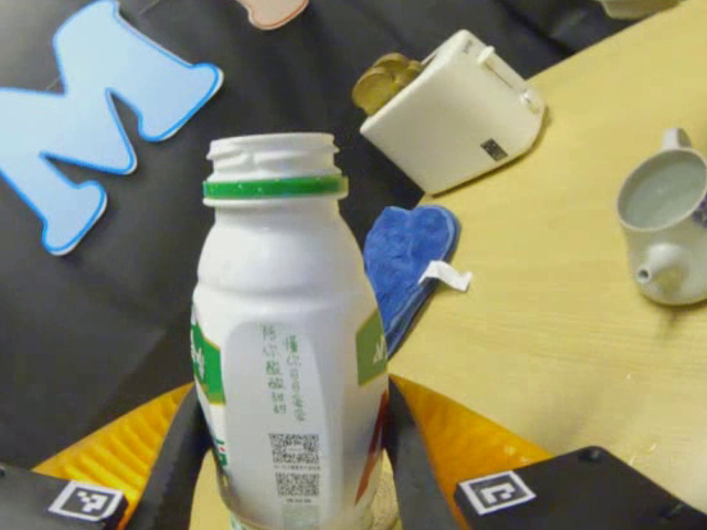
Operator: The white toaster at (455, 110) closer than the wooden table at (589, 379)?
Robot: nope
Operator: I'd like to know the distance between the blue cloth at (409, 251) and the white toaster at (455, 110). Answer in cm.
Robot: ~18.7cm
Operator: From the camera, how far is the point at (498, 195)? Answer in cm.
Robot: Depth: 44.3cm.
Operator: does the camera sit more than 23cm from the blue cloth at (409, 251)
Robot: yep
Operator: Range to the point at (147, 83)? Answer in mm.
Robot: The camera is 484mm from the point at (147, 83).
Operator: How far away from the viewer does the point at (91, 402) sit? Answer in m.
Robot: It's roughly 0.457m from the lens.
